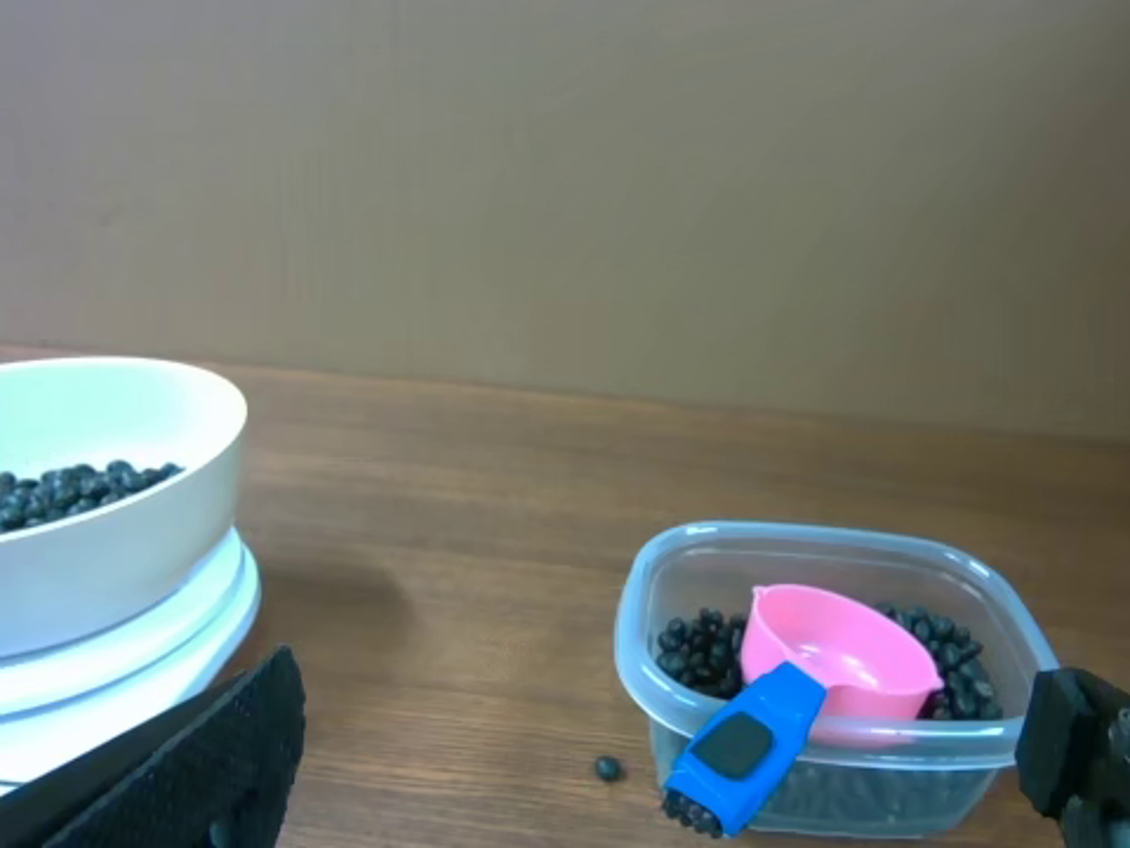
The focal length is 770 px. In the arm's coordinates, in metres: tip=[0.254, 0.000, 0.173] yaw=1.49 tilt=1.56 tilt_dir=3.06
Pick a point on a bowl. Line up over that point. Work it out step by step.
Bowl: pixel (41, 585)
Where the gripper would land: below the image
Gap right in the image ≈ -0.210 m
Gap up in the image ≈ 0.137 m
Image right, in the arm's axes = (cos(yaw), sin(yaw)) = (cos(1.49), sin(1.49)) = (0.081, 0.997)
Image up, in the arm's axes = (-sin(yaw), cos(yaw)) = (-0.997, 0.081)
Move = gap right × image right + gap up × image up = -0.210 × (0.081, 0.997) + 0.137 × (-0.997, 0.081) = (-0.154, -0.198) m
Target = tip + move = (0.254, 0.000) + (-0.154, -0.198) = (0.100, -0.198) m
Distance to move = √((-0.154)² + (-0.198)²) = 0.251 m
Lined up before the move (within 0.02 m)? 0.251 ≥ 0.02, so no
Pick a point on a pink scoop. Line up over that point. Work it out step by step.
Pink scoop: pixel (815, 632)
Where the gripper would land: below the image
Gap right in the image ≈ 0.071 m
Gap up in the image ≈ 0.187 m
Image right, in the arm's axes = (cos(yaw), sin(yaw)) = (cos(1.49), sin(1.49)) = (0.081, 0.997)
Image up, in the arm's axes = (-sin(yaw), cos(yaw)) = (-0.997, 0.081)
Move = gap right × image right + gap up × image up = 0.071 × (0.081, 0.997) + 0.187 × (-0.997, 0.081) = (-0.181, 0.086) m
Target = tip + move = (0.254, 0.000) + (-0.181, 0.086) = (0.073, 0.086) m
Distance to move = √((-0.181)² + 0.086²) = 0.200 m
Lined up before the move (within 0.02 m)? 0.200 ≥ 0.02, so no
